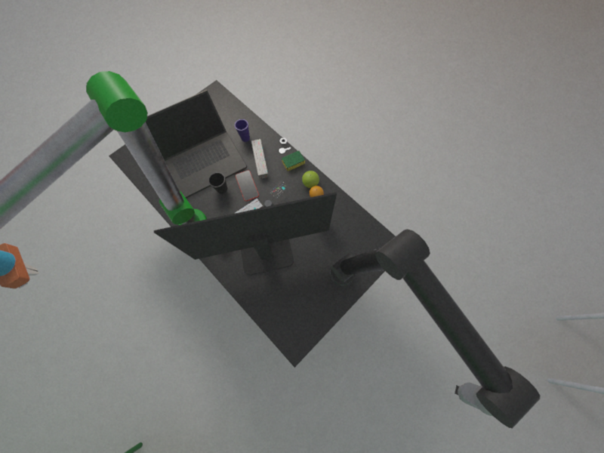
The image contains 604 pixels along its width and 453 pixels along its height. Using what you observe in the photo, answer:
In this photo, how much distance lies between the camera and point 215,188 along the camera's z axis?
53.19 inches

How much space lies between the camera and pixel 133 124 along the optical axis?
72.9 cm

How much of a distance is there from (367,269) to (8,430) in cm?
230.7

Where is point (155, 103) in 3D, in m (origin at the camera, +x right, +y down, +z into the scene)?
(-1.220, -1.024, 2.480)

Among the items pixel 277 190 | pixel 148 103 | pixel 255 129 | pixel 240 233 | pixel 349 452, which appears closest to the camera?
pixel 240 233

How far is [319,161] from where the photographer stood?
2.27 metres

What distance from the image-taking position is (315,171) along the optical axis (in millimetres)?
1458

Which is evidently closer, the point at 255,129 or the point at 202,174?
the point at 202,174

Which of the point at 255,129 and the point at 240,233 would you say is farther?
the point at 255,129

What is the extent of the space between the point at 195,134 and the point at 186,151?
9.7 centimetres

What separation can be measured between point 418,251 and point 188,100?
4.054ft

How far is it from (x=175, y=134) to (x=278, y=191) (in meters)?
0.56

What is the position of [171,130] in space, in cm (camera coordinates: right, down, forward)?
(-61.6, -45.5, 140.4)

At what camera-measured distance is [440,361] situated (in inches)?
70.64

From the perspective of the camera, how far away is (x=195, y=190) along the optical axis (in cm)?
141.7

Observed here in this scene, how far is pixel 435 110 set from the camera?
7.937 ft

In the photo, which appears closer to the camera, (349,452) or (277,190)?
(277,190)

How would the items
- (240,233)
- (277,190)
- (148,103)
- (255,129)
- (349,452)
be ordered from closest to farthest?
(240,233)
(277,190)
(255,129)
(349,452)
(148,103)

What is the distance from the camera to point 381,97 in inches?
97.36

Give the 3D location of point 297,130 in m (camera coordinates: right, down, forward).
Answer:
(-0.039, -0.762, 2.370)

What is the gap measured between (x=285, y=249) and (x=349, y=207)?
1.184 ft

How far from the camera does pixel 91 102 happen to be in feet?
2.24

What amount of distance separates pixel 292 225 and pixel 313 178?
38.3 centimetres
